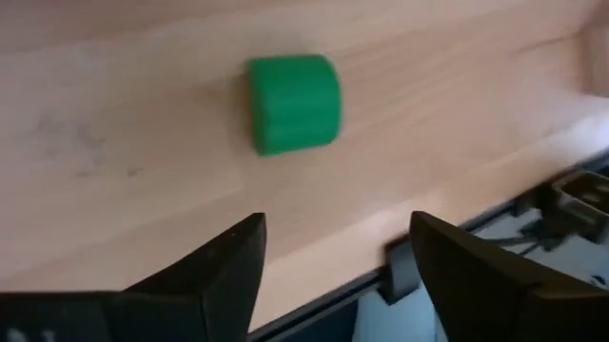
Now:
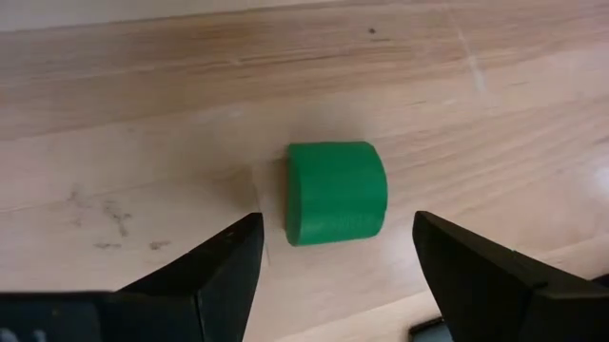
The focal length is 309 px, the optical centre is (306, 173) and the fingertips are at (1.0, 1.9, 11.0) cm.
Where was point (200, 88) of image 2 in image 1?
[154, 5]
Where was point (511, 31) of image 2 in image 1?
out of view
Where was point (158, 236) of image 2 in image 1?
[133, 160]
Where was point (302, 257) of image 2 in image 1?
[271, 172]
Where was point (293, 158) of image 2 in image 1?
[254, 73]
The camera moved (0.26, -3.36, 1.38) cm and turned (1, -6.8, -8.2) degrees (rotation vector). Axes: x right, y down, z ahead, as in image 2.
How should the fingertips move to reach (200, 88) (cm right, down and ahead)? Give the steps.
In image 1: (154, 5)
Lens distortion: small
Corrected for the turn = (154, 5) rotated by (-1, 6.8, 8.2) degrees = (222, 3)
Parallax in y = 3 - 88 = -85 px
Pixels from centre = 3 - 173 = -170 px
Depth = (focal length * move down - pixels from centre * move ahead) / parallax = (309 * (-3.36) - (-170) * 1.38) / (-85) = (-1038.24 - (-234.6)) / (-85) = -803.64 / (-85) = 9.5 cm
Right of the camera = (x - centre x) * depth / focal length = (200 - 306) * 9.5 / 309 = -3.3 cm
Down from the camera = (y - centre y) * depth / focal length = (88 - 173) * 9.5 / 309 = -2.6 cm
From the fingertips = (right, down, depth) - fingertips = (-3.3, -2.6, 9.5) - (1.0, 1.9, 11.0) = (-4.3, -4.5, -1.5) cm
Between the fingers? no
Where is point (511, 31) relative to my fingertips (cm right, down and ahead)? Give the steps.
In image 1: out of view, so can't triangulate
Depth ≈ 11.3 cm
Right of the camera = (x - centre x) * depth / focal length = (511 - 306) * 11.3 / 309 = 7.5 cm
Down from the camera = (y - centre y) * depth / focal length = (31 - 173) * 11.3 / 309 = -5.2 cm
From the fingertips = (right, down, depth) - fingertips = (7.5, -5.2, 11.3) - (1.0, 1.9, 11.0) = (6.5, -7.1, 0.3) cm
Between the fingers? no
